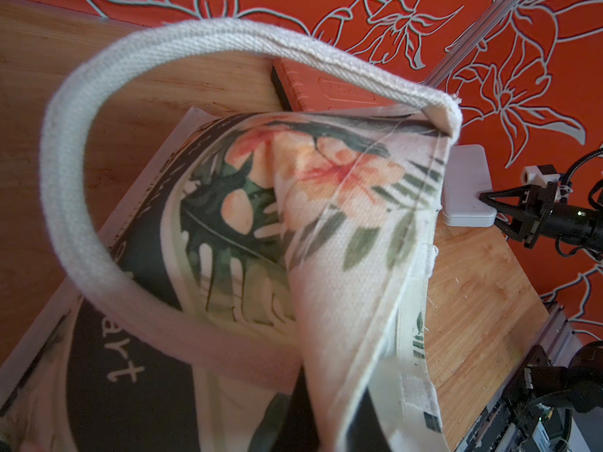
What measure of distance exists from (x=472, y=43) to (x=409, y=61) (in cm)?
19.4

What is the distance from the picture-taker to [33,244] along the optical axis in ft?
0.869

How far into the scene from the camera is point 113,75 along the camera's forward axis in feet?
0.351

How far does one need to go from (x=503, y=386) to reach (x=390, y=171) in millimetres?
558

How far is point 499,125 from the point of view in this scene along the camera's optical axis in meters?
0.679

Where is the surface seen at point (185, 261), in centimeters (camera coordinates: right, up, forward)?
(-5.1, -1.5, 12.0)

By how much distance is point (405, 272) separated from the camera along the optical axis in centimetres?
7.3

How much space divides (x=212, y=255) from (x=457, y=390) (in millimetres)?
459

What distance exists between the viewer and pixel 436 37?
0.660m

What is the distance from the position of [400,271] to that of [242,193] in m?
0.075

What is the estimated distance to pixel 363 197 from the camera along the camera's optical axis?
8.6 centimetres

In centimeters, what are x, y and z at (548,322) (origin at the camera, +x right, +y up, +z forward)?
(61.4, -22.4, 57.4)

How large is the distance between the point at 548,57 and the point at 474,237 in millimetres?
468

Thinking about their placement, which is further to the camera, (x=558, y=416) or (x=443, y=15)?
(x=443, y=15)

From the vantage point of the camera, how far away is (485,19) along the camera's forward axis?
64.2 cm

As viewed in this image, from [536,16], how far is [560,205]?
20.83 inches

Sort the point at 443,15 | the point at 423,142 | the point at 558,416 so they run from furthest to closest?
1. the point at 443,15
2. the point at 558,416
3. the point at 423,142

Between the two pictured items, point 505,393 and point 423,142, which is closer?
point 423,142

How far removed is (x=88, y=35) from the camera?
37.3 cm

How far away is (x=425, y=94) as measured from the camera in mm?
100

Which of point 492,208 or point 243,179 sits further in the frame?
point 492,208

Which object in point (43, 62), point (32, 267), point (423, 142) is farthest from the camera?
point (43, 62)

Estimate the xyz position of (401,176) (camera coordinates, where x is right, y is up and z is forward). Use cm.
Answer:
(3.9, 1.8, 9.3)
